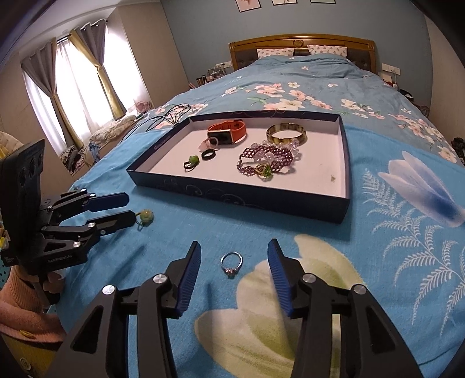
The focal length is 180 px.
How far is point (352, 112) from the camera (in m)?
0.47
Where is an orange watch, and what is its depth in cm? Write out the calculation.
Location: (228, 131)
Opposite edges: (207, 136), (246, 129)
Apparent size = sqrt((246 - 207)^2 + (136 - 129)^2) = 40 px
Actual size ≈ 6.2 cm
Distance from the camera = focal length * actual size / apparent size = 180 * 6.2 / 40 = 27.9 cm
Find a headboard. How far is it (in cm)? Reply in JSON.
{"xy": [247, 57], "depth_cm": 169.3}
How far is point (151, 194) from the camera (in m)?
0.24
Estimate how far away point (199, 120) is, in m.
0.34
